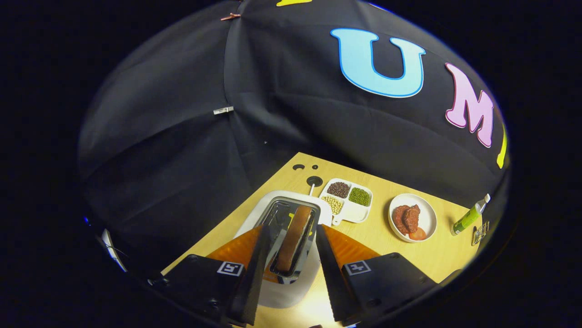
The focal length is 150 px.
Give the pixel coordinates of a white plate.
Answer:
(427, 214)

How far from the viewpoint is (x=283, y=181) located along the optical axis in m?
0.510

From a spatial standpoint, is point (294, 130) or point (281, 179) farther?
point (294, 130)

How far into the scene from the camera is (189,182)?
0.563m

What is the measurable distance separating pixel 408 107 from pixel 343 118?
9.79 inches

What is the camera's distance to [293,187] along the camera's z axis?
1.601ft

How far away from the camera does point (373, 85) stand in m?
0.361

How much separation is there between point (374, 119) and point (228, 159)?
700 millimetres

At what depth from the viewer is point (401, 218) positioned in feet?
1.113

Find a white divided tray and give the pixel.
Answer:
(358,212)

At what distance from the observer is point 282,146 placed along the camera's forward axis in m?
0.745

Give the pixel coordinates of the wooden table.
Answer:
(436, 255)

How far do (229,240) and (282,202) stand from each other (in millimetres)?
222

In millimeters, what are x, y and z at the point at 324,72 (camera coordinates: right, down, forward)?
(103, -393, 408)

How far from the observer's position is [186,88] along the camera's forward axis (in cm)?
37.9

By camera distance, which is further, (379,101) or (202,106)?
(202,106)

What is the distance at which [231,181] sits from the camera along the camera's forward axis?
2.584 ft

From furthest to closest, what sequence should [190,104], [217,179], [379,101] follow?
[217,179] > [190,104] > [379,101]

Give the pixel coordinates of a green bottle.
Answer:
[468, 217]

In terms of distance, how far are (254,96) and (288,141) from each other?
30.2 cm

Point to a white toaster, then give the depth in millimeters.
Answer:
(255,218), 211 millimeters

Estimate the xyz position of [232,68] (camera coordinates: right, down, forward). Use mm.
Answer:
(-290, -535, 477)
